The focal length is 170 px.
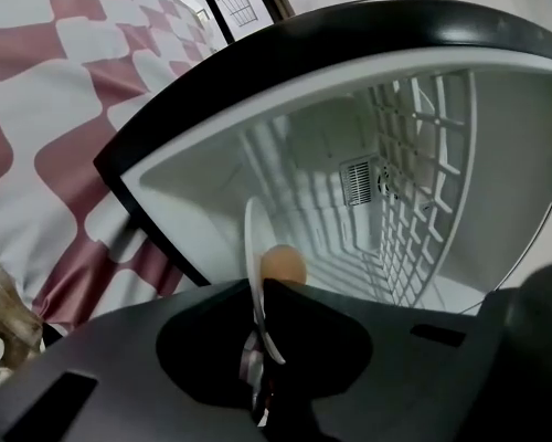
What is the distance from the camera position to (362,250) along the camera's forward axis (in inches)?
15.14

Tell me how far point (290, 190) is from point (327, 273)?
21.2 cm

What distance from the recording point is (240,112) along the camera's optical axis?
5.5 cm

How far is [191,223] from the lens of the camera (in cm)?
12.5

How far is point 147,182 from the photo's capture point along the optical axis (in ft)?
0.281

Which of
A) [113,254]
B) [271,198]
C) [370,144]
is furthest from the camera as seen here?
[271,198]

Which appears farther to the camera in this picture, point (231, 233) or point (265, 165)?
point (265, 165)

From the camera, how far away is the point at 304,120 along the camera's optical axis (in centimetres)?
22.4

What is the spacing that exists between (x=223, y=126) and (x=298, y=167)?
232 millimetres

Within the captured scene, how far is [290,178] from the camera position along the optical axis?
0.956ft

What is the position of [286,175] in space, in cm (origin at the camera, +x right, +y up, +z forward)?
(1.9, 8.1, 28.7)

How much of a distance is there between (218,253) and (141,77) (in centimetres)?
23.5

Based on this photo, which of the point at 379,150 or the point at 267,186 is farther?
the point at 267,186

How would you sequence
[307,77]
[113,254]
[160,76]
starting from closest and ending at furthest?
[307,77] → [113,254] → [160,76]

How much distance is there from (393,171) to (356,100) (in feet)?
0.390

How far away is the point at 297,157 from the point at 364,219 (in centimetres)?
20.1

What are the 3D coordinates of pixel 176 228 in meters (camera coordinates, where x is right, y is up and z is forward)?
(-0.075, -0.007, 0.114)

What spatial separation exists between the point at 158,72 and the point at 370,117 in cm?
32.5

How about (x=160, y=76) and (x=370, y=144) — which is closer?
(x=160, y=76)

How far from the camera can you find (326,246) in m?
0.398

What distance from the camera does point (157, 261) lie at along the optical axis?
5.26 inches

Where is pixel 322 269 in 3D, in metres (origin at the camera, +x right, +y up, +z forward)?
(0.112, -0.115, 0.390)

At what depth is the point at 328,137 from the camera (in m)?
0.240
